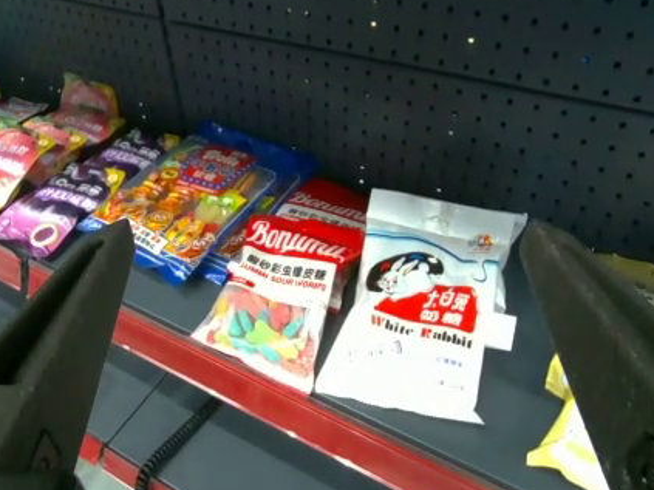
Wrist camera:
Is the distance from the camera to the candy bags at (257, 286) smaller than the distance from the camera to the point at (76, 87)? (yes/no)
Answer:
yes
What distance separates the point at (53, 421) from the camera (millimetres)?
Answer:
about 81 mm
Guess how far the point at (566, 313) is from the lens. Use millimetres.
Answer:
about 111 mm
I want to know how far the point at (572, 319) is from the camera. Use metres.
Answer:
about 0.109 m
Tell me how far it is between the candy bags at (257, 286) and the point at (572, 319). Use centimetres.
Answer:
about 40.3 cm
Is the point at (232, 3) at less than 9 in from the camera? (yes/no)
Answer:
no
